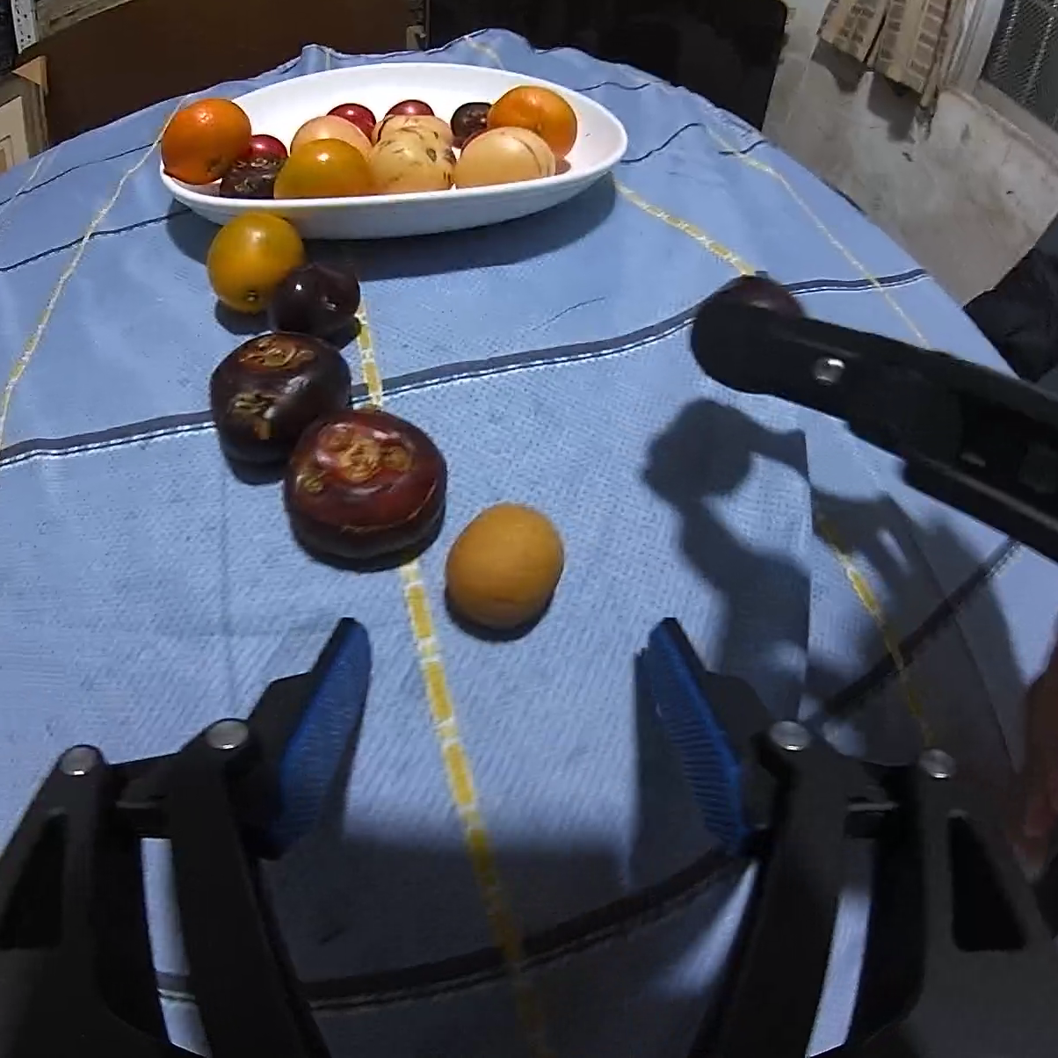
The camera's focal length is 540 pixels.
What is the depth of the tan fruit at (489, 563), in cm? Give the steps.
Physical span ≈ 2.6 cm
Edge pixels: (450, 547), (554, 591)
Span in the image = sqrt((554 - 450)^2 + (591 - 547)^2) = 113 px
Distance = focal length * physical span / span in the image = 540 * 2.6 / 113 = 12.4 cm
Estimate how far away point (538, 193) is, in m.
0.193
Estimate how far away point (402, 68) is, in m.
0.302
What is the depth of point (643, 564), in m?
0.143
